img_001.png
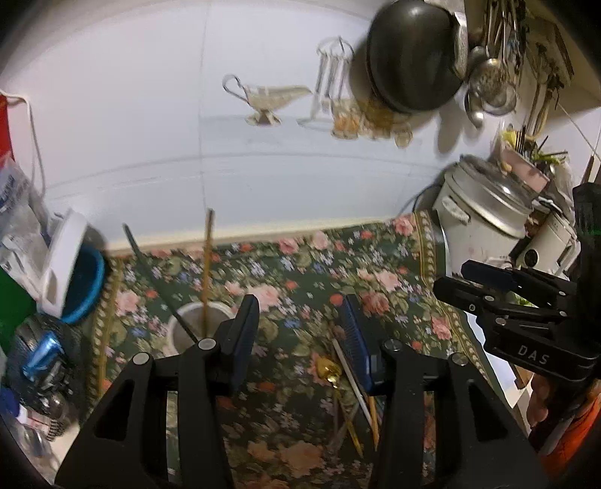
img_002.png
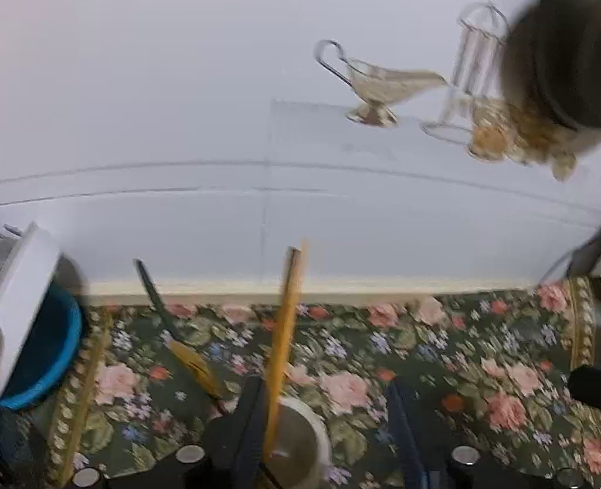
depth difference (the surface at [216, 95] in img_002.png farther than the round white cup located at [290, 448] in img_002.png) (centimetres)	5.8
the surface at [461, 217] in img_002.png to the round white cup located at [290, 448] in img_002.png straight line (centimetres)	33.4
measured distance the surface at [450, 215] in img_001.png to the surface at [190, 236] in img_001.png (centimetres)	53.4
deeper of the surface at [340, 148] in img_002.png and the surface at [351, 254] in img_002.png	surface at [351, 254] in img_002.png
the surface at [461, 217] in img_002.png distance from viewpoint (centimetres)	41.9
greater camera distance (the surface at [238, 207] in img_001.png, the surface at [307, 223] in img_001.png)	surface at [307, 223] in img_001.png
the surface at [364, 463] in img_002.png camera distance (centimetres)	29.9
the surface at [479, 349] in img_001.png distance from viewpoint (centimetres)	34.5
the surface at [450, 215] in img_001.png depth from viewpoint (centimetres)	41.3
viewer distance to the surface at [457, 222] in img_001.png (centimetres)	40.3
